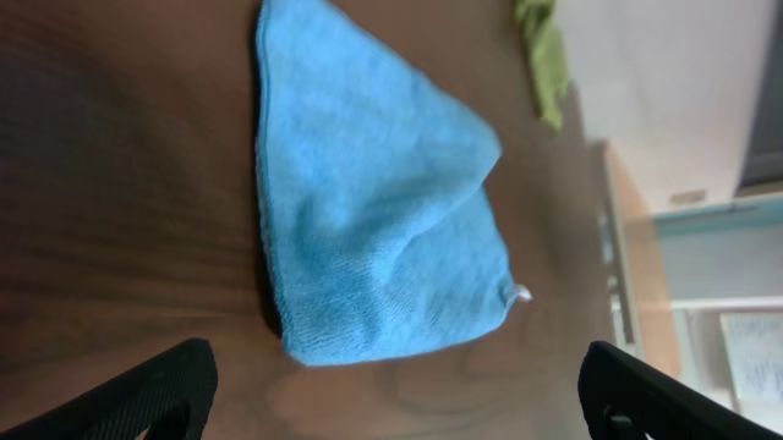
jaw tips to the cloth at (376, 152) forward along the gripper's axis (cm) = 19.6
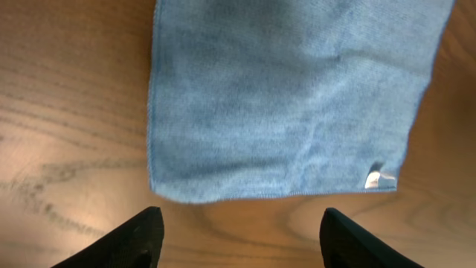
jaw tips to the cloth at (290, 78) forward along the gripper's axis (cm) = 13.5
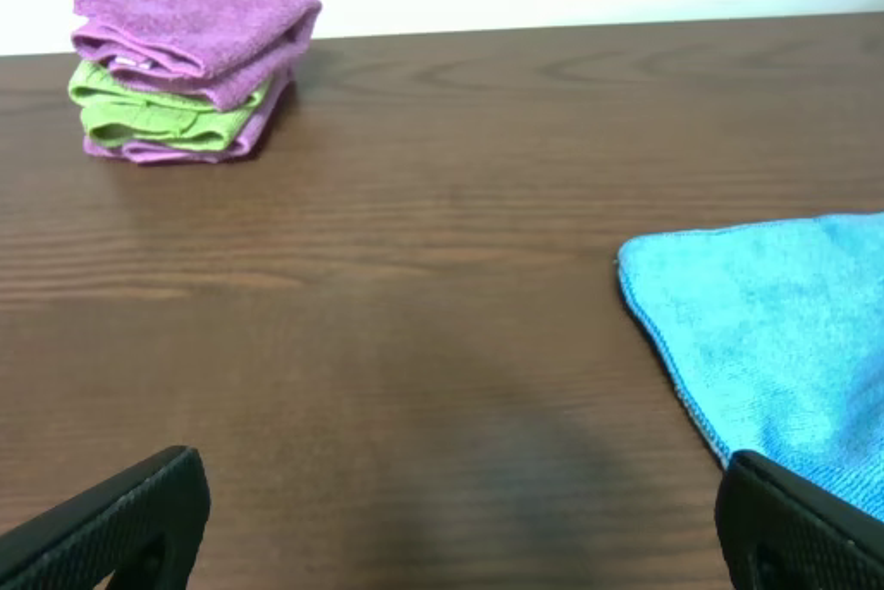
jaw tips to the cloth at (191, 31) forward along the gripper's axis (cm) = 33.9
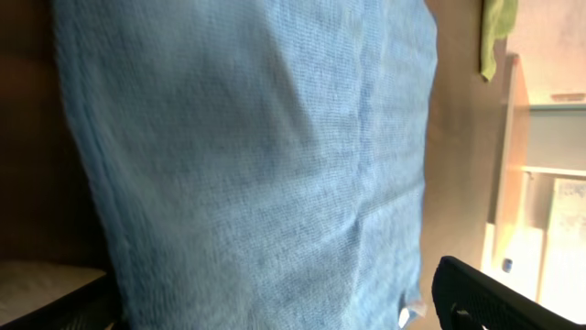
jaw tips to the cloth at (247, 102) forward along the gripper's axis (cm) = 4.6
